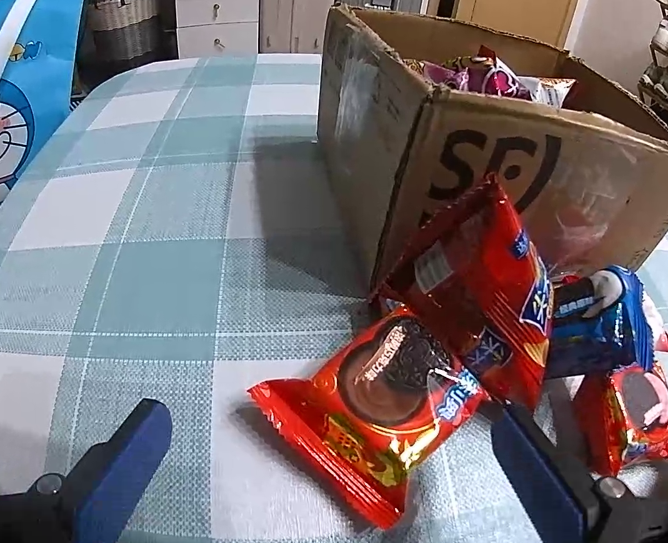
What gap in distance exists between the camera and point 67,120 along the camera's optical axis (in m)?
0.352

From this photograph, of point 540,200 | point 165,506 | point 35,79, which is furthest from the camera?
point 35,79

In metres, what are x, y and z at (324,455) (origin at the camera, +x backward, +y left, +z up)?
(-0.142, 0.004, -0.074)

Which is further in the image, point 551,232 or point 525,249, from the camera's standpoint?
point 551,232

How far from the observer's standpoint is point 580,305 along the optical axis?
0.174 m

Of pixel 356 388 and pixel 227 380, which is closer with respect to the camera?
pixel 356 388

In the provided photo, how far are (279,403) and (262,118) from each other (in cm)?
29.5

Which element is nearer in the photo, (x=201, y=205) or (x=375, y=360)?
(x=375, y=360)

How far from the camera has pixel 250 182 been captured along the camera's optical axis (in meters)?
0.283

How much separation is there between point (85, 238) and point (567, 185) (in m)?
0.303

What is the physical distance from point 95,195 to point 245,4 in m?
1.646

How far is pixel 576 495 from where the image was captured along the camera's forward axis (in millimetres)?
60

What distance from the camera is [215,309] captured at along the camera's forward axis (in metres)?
0.204

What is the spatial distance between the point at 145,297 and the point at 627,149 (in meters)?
0.284

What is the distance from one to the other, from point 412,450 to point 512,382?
59mm

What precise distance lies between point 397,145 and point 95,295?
189 mm

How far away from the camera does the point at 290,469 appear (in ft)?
0.498

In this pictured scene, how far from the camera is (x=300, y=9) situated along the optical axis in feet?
4.717

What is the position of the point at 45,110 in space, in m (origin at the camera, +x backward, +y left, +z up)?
(-0.357, 0.366, 0.213)

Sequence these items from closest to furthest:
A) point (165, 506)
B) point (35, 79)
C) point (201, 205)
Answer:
point (165, 506) < point (201, 205) < point (35, 79)

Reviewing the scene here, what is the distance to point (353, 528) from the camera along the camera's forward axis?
0.445 feet

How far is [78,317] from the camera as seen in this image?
189mm

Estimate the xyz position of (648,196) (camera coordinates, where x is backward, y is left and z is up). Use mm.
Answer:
(-185, -205, 52)
